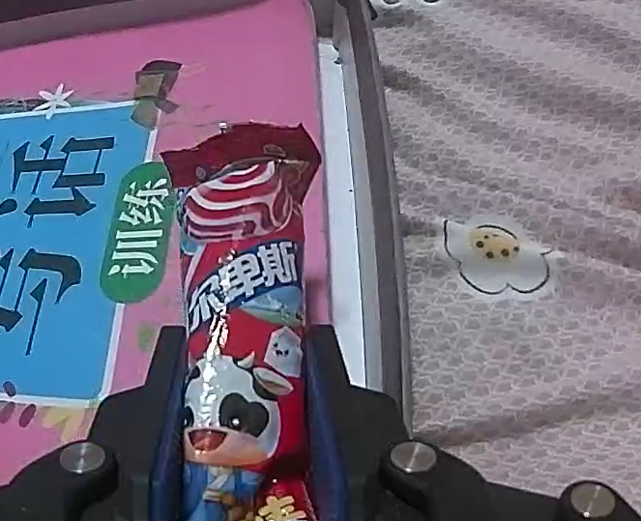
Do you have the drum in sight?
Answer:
no
Find a pink book and give the pixel.
Answer:
(26, 250)
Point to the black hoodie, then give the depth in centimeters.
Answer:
black hoodie not found
The spot at pixel (495, 290) vs the red candy stick, which is nearer the lens?
Answer:
the red candy stick
